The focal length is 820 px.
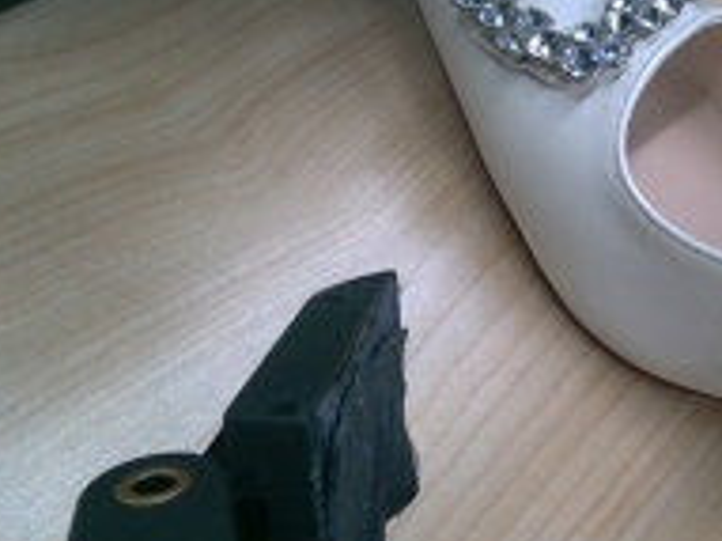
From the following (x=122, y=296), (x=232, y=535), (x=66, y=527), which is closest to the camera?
(x=232, y=535)

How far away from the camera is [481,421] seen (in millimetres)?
173

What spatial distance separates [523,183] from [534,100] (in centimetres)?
1.8

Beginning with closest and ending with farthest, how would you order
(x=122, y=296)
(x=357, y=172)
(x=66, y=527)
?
(x=66, y=527), (x=122, y=296), (x=357, y=172)

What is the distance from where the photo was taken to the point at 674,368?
0.551ft

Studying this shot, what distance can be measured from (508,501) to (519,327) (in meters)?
0.04

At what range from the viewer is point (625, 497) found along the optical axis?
0.559 feet

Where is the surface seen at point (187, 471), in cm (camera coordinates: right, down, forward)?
(-1.5, 1.8, 7.6)

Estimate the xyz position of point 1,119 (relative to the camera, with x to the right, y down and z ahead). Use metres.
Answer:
(-0.070, -0.030, 0.185)

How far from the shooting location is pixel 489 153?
0.612 ft

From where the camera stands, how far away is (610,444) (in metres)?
0.17

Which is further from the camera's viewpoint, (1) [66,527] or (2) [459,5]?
(2) [459,5]

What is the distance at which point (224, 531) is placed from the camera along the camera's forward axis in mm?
67

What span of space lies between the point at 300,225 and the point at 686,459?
0.334 feet

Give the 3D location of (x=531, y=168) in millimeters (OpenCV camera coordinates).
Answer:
(37, -22, 175)

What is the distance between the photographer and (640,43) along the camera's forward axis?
170 millimetres

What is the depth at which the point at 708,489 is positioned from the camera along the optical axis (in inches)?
6.85

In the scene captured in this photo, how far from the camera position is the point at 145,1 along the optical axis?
20.5cm

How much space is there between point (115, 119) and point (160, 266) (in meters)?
0.04

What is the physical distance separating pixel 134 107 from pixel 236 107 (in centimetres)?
2.1

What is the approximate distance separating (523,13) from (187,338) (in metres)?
0.10

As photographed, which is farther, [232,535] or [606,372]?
[606,372]

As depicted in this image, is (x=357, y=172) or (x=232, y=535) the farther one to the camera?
(x=357, y=172)
